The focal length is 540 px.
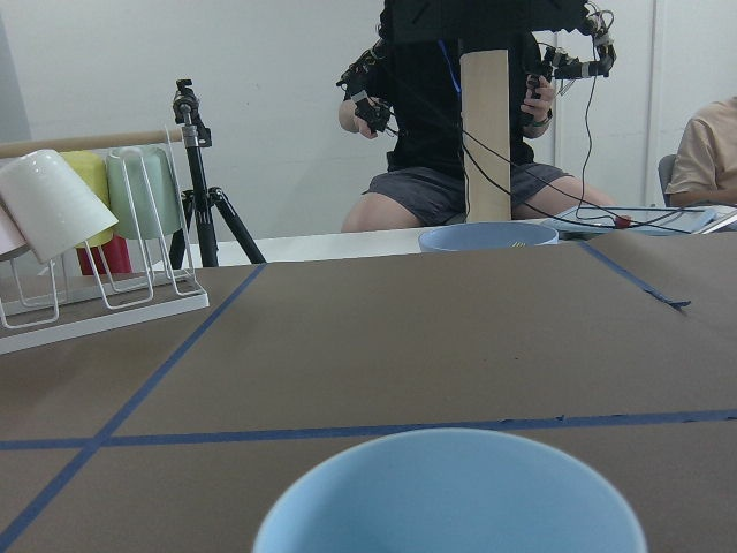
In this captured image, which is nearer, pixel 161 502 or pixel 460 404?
pixel 161 502

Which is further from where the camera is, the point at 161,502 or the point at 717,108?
the point at 717,108

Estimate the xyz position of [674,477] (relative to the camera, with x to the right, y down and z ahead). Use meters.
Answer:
(0.137, 0.089, 0.239)

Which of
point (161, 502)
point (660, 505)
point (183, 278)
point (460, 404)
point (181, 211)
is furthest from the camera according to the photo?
point (183, 278)

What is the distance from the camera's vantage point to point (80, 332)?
1.576 feet

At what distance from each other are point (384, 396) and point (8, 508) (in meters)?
0.202

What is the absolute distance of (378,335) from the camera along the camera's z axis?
0.426 m

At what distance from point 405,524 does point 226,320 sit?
1.206ft

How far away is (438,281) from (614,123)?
86.47 inches

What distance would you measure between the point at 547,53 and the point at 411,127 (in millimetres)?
397

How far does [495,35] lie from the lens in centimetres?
112.5

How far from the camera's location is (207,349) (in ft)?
1.406

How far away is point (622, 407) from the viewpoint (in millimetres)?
298

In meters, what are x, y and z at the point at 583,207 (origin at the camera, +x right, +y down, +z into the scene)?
(0.491, -0.165, 1.229)

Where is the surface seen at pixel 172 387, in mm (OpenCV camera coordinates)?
(-135, 74, 368)

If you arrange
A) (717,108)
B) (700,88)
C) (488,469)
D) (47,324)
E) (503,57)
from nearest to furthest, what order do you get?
(488,469), (47,324), (503,57), (717,108), (700,88)

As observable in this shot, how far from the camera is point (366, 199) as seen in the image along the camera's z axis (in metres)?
1.434

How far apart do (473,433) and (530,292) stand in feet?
1.189

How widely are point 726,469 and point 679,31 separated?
8.490 feet

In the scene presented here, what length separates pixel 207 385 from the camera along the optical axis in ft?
1.206

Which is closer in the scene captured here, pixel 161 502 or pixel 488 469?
pixel 488 469

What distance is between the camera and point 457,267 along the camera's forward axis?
59.0 centimetres

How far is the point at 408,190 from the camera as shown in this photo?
1.446 m
